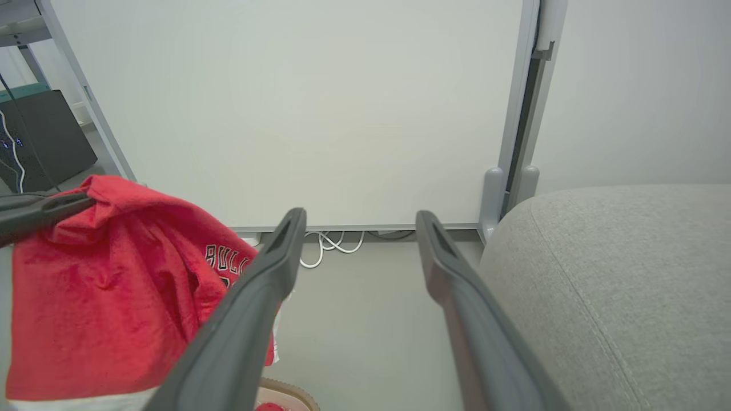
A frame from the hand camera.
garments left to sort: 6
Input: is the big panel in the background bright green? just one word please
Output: no
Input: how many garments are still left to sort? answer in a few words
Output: 6 garments
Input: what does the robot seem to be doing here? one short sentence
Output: it seems to be handling a red piece of clothing, maybe to fold it or put it away.
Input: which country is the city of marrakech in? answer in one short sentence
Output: marrakech is in morocco.
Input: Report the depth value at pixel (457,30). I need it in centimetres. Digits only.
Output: 51.4
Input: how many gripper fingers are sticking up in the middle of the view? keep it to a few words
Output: two gripper fingers
